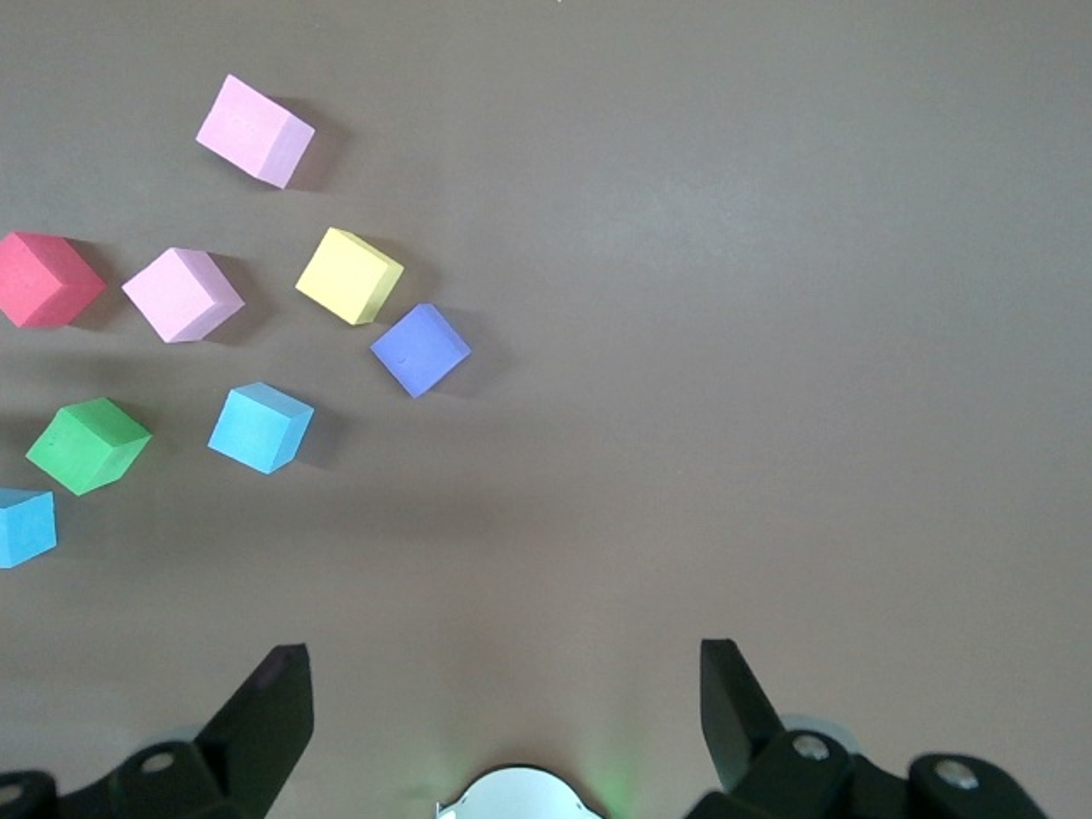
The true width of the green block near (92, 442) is 8 centimetres.
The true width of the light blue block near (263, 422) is 8 centimetres.
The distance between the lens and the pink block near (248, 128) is 56 centimetres.
